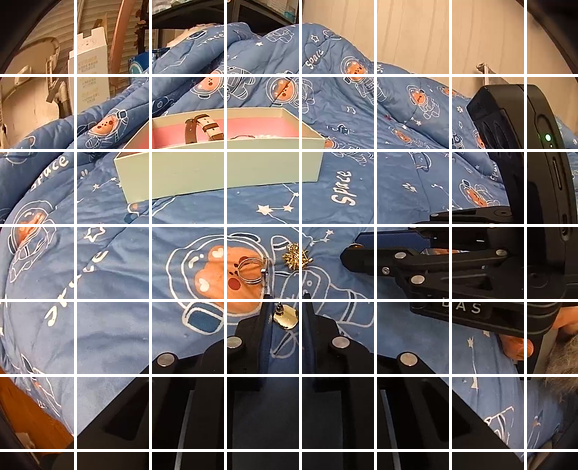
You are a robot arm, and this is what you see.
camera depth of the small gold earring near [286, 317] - 11.3 cm.
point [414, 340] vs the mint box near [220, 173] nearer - Point [414, 340].
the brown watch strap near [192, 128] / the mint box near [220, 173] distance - 8.9 cm.
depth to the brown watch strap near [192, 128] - 21.4 cm.
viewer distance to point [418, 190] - 25.7 cm.
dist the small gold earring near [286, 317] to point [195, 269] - 6.3 cm.
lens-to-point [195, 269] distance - 12.8 cm.
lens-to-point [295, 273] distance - 13.7 cm.
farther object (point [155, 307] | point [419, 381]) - Point [155, 307].
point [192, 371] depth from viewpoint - 6.6 cm.
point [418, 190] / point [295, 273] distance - 22.8 cm.
